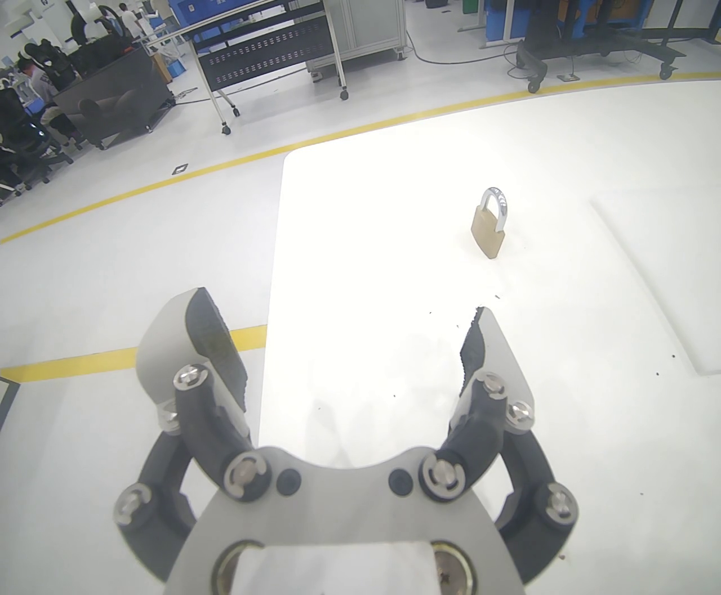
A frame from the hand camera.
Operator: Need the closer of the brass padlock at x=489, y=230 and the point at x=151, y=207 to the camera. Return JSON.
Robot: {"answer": "brass padlock at x=489, y=230"}
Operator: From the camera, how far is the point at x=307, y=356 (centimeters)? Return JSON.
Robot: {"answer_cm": 25.6}
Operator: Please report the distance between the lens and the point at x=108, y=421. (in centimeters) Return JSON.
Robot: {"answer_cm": 105.3}
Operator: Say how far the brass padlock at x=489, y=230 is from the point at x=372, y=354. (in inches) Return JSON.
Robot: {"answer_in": 6.4}
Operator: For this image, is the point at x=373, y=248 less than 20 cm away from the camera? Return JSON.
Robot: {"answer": false}
